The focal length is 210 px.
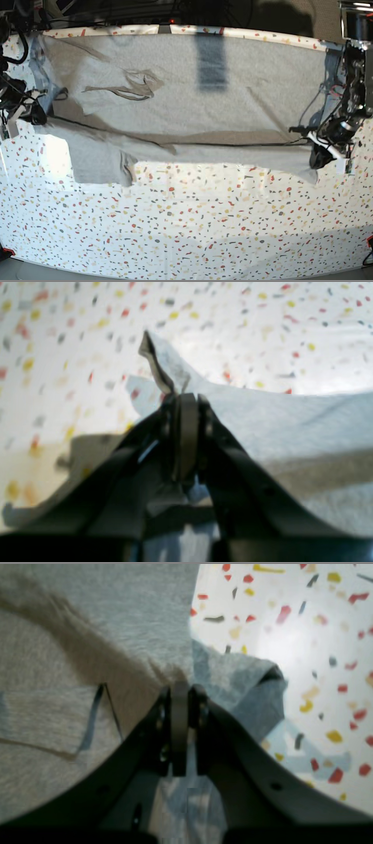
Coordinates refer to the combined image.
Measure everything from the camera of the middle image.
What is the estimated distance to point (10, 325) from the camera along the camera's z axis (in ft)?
0.763

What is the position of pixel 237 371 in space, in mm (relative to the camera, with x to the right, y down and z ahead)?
(56, -55, 230)

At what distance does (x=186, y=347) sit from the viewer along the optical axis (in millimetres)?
238

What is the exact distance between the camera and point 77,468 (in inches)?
6.89

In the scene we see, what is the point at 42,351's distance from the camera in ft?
0.725

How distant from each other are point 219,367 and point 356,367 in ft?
0.523

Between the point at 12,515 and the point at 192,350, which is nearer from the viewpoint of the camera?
the point at 12,515

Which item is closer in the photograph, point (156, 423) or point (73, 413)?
point (156, 423)

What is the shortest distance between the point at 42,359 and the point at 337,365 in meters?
0.323

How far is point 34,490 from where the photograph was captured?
0.542 ft

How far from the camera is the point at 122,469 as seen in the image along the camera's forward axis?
0.231 ft

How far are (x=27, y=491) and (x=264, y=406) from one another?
0.213m

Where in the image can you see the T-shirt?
(167,368)

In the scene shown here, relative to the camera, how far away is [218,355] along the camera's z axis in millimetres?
237

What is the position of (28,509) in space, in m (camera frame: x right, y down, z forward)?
(-0.122, 0.068, 0.159)

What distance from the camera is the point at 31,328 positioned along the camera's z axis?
233mm

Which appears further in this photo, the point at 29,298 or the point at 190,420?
the point at 29,298

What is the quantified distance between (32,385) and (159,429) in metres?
0.181
